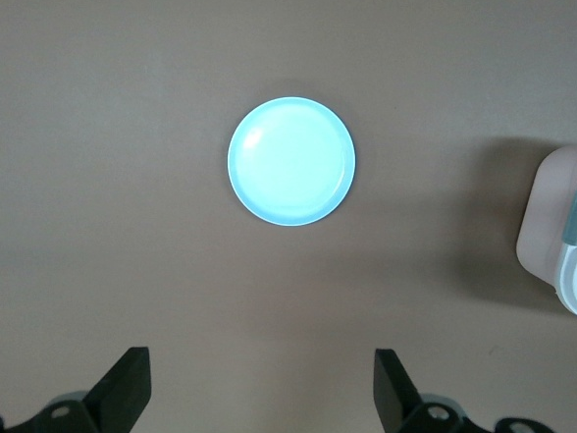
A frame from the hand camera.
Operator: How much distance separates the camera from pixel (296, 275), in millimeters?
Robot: approximately 603 millimeters
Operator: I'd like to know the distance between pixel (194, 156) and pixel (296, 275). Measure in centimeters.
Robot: approximately 24.2 centimeters
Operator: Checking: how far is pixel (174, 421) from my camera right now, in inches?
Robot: approximately 25.4 inches
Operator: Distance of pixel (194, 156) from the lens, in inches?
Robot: approximately 22.7 inches
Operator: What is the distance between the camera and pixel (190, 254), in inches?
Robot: approximately 23.6 inches
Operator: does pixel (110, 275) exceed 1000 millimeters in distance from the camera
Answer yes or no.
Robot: no
